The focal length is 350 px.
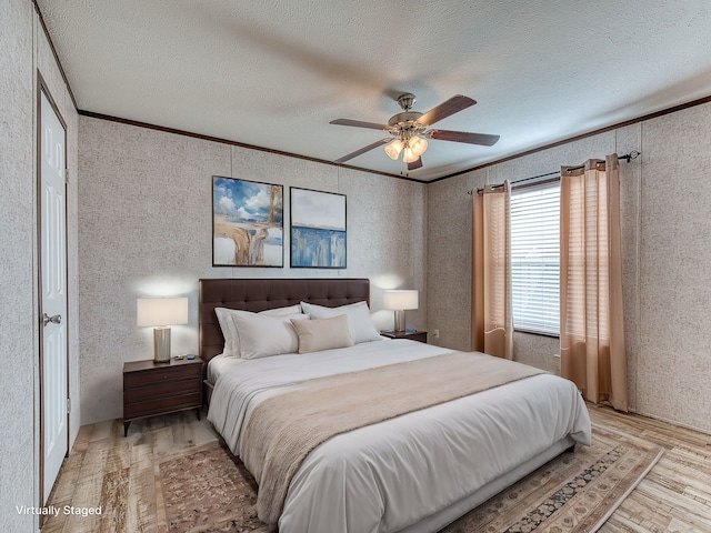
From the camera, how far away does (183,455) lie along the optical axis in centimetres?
251

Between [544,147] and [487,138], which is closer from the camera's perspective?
[487,138]

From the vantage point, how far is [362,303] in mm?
4125

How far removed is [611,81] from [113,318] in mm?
4428

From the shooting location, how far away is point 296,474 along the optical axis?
154 centimetres

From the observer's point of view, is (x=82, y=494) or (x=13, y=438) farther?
(x=82, y=494)

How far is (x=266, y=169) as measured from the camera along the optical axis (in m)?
3.90

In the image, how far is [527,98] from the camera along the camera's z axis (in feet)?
9.13

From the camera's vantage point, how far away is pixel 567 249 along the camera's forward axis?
3549 mm

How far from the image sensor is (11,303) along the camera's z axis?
1.41 meters

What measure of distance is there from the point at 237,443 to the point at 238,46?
2498 mm

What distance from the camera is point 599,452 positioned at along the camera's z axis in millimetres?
2523

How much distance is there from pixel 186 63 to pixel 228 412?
239 cm

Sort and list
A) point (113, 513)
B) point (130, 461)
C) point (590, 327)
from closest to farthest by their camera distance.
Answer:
point (113, 513) < point (130, 461) < point (590, 327)

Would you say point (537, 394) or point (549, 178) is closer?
point (537, 394)

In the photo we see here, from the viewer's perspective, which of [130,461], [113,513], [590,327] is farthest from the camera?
[590,327]

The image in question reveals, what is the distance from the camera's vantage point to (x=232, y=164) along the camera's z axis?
369 centimetres

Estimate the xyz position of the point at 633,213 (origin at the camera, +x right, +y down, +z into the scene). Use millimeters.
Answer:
(2541, -482, 3178)

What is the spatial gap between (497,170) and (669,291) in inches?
85.6

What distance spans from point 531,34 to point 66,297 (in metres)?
3.49

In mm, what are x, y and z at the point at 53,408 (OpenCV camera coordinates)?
(-1886, 886, 2176)

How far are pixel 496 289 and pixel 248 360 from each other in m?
2.99

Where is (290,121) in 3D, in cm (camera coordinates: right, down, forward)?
(-60, -134, 321)
